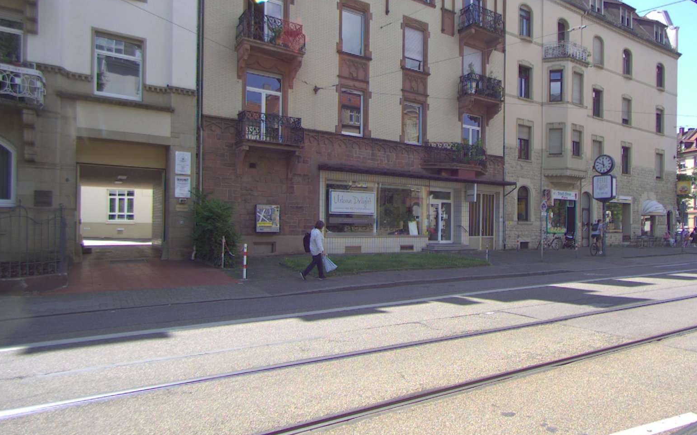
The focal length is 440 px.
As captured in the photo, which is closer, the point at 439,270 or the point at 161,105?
the point at 439,270

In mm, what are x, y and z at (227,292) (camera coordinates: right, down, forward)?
(-2576, 1541, 9707)

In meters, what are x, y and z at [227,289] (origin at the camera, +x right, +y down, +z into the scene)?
(-2.65, 1.53, 9.99)

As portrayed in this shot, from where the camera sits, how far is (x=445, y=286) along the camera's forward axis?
1066 centimetres

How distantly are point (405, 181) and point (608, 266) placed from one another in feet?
30.9

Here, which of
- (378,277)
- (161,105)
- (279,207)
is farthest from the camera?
(279,207)

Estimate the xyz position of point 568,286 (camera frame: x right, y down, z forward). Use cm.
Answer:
(546, 164, 1070)

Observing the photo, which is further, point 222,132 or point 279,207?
point 279,207

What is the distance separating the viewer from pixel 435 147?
22.2 metres

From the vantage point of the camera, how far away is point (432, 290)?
33.0ft

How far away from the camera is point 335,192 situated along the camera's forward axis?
19.3m

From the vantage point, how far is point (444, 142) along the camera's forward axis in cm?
2249

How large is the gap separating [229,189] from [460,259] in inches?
352

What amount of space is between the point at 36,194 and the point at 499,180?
20.0 metres

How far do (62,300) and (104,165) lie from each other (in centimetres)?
1013

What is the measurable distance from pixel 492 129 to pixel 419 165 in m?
5.74

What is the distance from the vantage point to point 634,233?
32205 mm

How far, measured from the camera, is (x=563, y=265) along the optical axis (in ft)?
54.9

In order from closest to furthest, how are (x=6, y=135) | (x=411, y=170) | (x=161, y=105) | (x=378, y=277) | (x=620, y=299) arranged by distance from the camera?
1. (x=620, y=299)
2. (x=378, y=277)
3. (x=6, y=135)
4. (x=161, y=105)
5. (x=411, y=170)

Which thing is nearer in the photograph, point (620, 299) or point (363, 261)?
point (620, 299)

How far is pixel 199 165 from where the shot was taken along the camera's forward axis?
16.5m

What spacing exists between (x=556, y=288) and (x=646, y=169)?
2987 cm

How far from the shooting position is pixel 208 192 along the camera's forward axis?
16685mm
